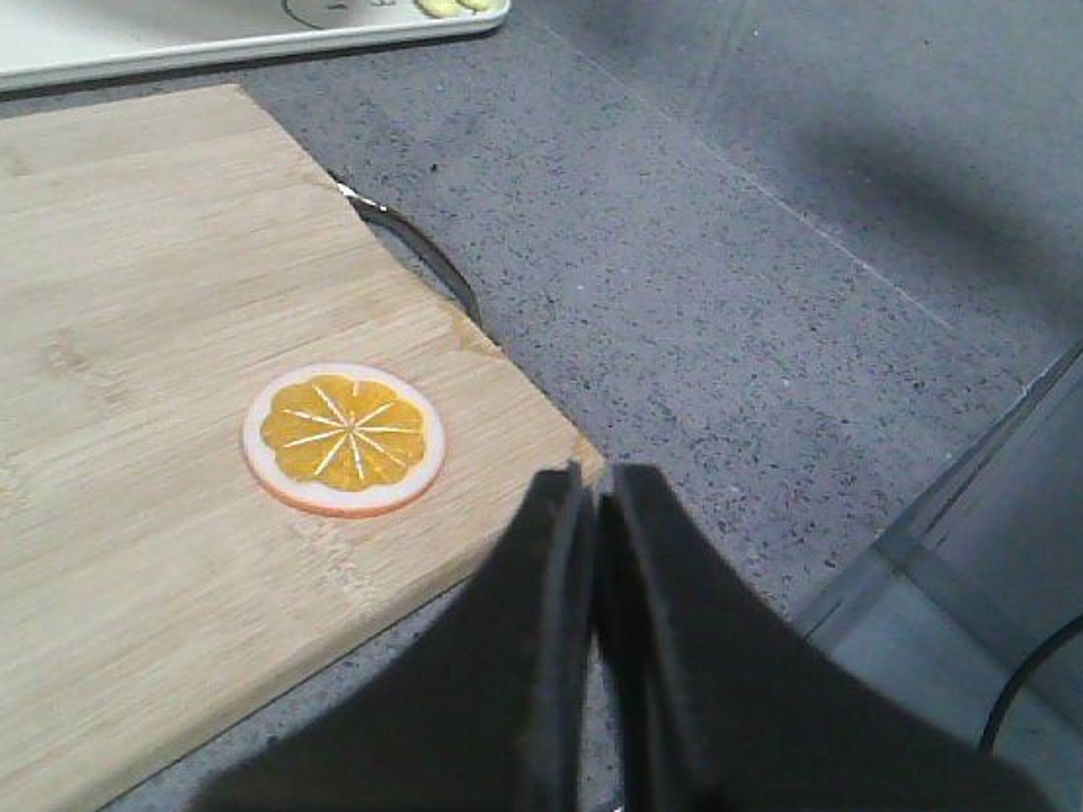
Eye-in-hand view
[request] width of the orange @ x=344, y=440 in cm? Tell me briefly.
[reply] About 5.7 cm, judging by the image.
